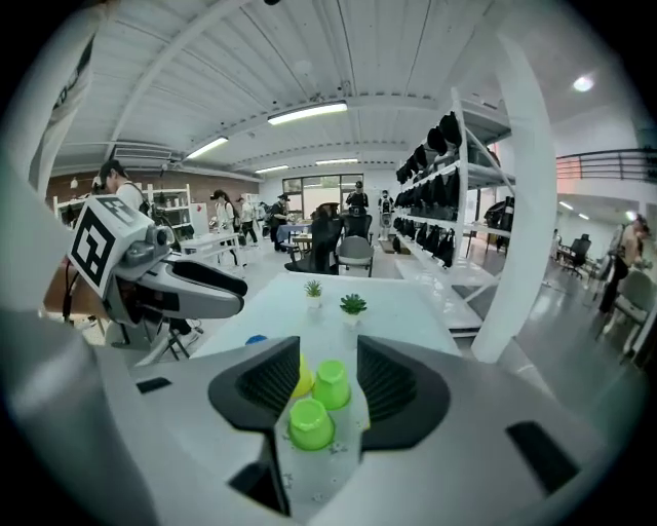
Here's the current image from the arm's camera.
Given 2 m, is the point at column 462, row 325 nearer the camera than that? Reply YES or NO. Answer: YES
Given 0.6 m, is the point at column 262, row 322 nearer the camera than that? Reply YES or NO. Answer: YES
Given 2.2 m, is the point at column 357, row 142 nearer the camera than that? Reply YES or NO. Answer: NO
